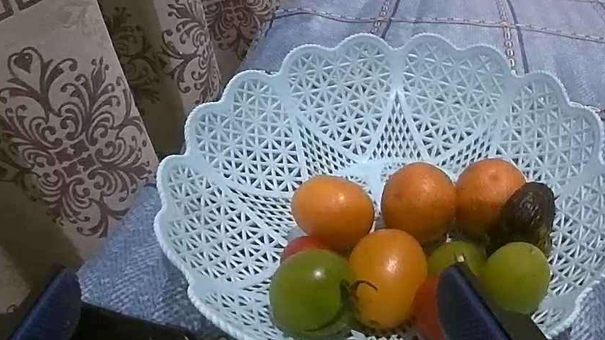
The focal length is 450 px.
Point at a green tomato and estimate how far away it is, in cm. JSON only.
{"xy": [309, 289], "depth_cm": 15.5}
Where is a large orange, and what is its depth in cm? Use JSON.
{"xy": [418, 200], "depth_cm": 19.3}
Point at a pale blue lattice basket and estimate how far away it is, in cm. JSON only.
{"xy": [358, 109], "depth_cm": 27.8}
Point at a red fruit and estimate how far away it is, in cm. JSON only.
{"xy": [426, 318], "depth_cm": 15.0}
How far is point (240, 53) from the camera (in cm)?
51.0
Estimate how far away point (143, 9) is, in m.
0.331
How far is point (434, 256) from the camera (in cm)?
17.5
